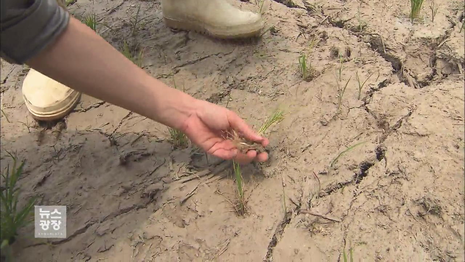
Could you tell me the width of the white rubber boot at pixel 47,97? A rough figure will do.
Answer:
approximately 11 cm
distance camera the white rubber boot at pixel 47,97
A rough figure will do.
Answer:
approximately 105 cm
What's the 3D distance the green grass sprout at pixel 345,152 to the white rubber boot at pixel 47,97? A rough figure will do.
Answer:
approximately 59 cm
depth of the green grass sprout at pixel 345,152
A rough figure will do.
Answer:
approximately 95 cm
